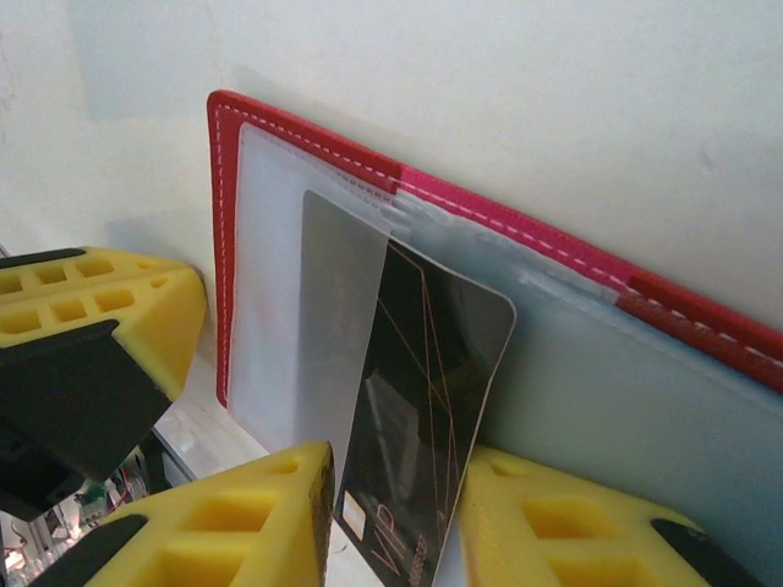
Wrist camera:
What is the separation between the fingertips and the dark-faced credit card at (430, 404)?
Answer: 14 mm
